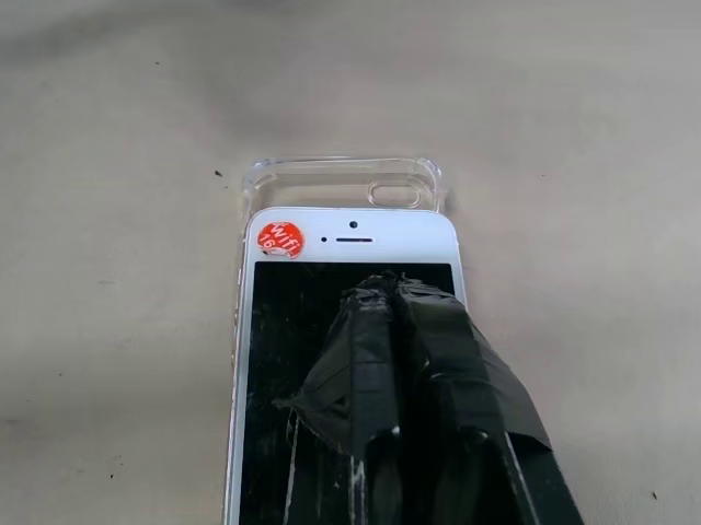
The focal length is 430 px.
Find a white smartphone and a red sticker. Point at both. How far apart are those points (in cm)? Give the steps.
White smartphone: at (308, 254), depth ≈ 11.3 cm
Red sticker: at (280, 237), depth ≈ 11.3 cm
Gap in the image plane ≈ 0.8 cm
Depth gap = 11.3 - 11.3 = 0.0 cm
Straight-line distance = sqrt(gap in the image plane^2 + depth gap^2) = sqrt(0.8^2 + 0.0^2) = 0.8 cm
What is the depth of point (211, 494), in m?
0.10
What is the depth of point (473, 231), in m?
0.13
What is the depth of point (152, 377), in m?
0.11
